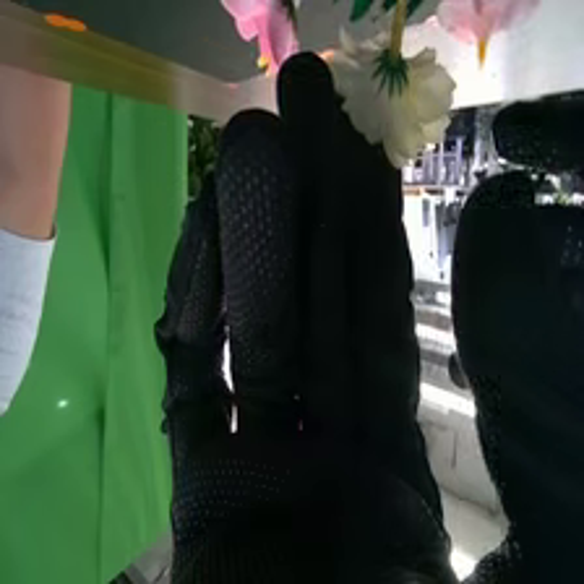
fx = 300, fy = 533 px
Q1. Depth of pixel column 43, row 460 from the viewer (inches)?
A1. around 41 in

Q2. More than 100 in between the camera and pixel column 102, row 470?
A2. no

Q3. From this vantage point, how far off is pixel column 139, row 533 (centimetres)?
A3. around 132 cm

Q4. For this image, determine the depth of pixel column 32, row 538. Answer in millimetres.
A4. around 1066 mm

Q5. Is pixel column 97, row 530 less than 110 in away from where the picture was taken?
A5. yes

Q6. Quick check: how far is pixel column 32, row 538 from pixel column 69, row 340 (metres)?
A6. around 0.44 m

